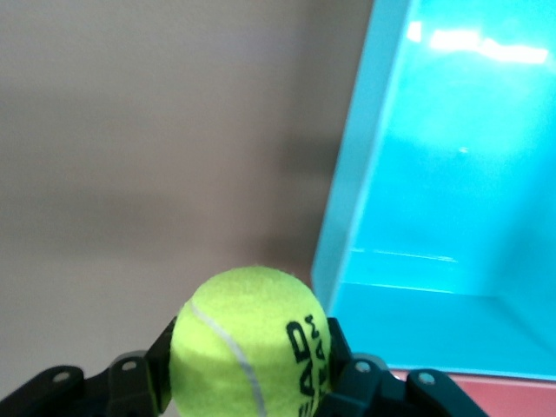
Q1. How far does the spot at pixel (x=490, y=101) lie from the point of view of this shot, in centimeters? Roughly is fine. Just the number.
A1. 29

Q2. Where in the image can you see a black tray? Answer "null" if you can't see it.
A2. null

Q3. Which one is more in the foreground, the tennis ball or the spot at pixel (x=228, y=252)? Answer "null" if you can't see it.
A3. tennis ball

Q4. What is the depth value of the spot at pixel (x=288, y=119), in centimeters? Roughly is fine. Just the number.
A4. 28

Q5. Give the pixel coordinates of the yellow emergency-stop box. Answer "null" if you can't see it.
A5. null

